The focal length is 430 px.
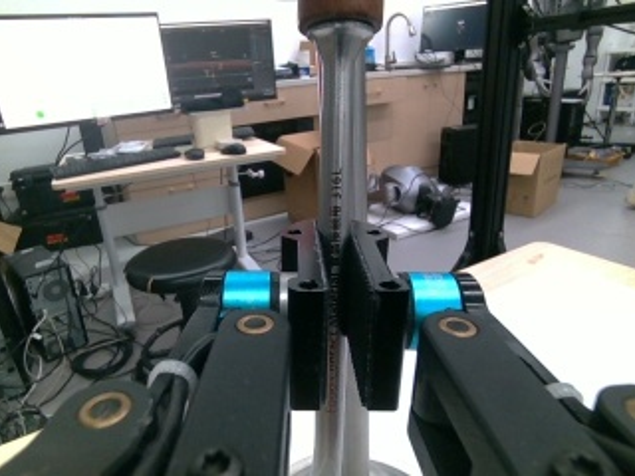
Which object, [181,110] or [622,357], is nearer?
[622,357]

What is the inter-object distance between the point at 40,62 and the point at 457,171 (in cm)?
280.4

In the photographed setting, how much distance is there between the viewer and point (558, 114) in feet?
11.907

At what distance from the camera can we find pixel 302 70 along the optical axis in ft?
9.829

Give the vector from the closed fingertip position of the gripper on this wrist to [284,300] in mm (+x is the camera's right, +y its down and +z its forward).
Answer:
(-9, 5, -30)

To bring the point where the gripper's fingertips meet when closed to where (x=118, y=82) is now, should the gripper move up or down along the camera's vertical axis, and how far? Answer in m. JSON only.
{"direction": "up", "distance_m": 0.569}

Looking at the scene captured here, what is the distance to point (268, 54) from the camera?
1828 millimetres

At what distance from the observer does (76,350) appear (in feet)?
5.152

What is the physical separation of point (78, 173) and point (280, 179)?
163.2cm

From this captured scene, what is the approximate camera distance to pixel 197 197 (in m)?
2.009

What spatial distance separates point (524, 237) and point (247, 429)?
2.683m

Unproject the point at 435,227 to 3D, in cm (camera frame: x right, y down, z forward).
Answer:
(67.9, -6.4, 254.5)

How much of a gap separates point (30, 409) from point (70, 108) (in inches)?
39.39

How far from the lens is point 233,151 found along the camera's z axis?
1.604 meters

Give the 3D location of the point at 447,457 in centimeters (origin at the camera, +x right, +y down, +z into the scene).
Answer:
(2.1, 3.5, 7.1)

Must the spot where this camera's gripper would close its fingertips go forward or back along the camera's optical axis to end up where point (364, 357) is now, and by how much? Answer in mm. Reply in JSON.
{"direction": "back", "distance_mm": 26}

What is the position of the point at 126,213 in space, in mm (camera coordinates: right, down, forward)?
(-860, -112, 1878)

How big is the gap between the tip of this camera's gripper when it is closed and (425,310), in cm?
3.6

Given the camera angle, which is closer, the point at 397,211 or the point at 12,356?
the point at 12,356

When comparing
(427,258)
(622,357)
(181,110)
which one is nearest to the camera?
(622,357)

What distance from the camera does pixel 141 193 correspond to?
2140 millimetres

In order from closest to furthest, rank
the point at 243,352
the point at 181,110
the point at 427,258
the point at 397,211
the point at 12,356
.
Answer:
the point at 243,352, the point at 12,356, the point at 181,110, the point at 427,258, the point at 397,211

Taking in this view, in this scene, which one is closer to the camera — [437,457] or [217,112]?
[437,457]

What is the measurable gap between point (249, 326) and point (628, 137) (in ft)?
17.125

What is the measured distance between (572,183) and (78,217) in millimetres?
3542

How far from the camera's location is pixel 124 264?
2.024m

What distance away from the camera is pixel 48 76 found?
4.521 ft
